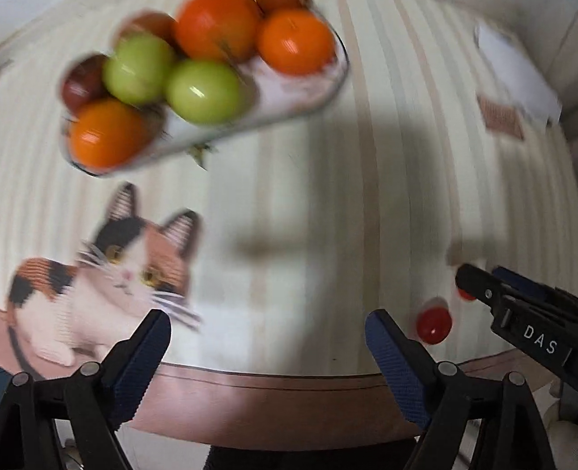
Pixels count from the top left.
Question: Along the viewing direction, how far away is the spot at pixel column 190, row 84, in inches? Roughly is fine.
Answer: 6in, roughly.

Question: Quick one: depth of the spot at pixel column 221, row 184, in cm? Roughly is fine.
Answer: Roughly 21cm from the viewpoint.

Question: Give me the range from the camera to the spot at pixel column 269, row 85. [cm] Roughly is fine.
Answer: 21cm, roughly.

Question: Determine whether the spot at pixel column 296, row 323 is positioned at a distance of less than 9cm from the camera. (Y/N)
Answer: N

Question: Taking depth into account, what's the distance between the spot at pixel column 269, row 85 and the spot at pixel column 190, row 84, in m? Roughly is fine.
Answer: I get 0.08m.

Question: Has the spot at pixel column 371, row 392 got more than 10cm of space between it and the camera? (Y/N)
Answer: Y

